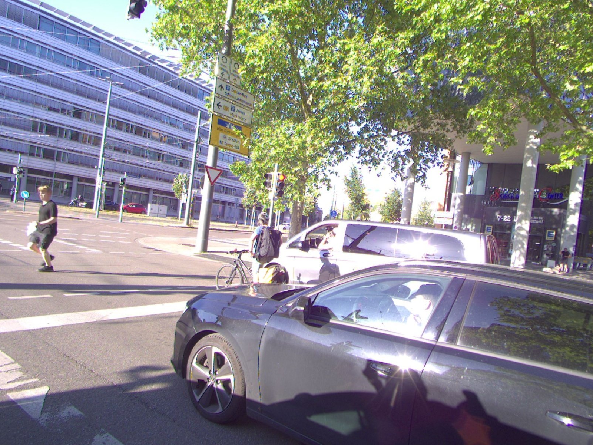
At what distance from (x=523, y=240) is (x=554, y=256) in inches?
396

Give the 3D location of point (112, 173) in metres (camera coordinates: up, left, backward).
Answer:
(7.39, 29.14, -60.55)

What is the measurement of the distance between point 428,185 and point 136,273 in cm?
1561

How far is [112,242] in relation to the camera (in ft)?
50.6

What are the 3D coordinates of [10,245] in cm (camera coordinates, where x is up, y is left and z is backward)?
(-64, 810, -1096)

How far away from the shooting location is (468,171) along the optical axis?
112 feet

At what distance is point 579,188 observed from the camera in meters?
25.8

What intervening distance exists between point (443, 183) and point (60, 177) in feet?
176

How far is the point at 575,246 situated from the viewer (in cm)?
2584

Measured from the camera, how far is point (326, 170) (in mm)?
16169

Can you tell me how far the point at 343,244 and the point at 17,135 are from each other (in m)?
59.3

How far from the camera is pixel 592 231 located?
32.2 meters

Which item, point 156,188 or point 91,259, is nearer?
point 91,259

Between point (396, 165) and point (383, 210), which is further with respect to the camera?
point (383, 210)

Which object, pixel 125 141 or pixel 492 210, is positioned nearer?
pixel 492 210

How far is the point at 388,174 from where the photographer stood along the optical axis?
1865cm

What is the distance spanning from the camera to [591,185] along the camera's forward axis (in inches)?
1385

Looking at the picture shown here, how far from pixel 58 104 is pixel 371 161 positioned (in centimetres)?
5368

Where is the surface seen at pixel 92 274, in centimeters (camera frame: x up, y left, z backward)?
(-109, 440, -823)

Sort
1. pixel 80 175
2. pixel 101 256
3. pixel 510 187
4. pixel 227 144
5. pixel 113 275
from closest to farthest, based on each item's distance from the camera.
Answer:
1. pixel 113 275
2. pixel 101 256
3. pixel 227 144
4. pixel 510 187
5. pixel 80 175

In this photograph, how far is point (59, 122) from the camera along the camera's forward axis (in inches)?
2158

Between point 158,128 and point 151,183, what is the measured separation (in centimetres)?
922

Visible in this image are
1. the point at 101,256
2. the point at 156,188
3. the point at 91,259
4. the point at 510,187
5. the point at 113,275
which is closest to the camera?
the point at 113,275
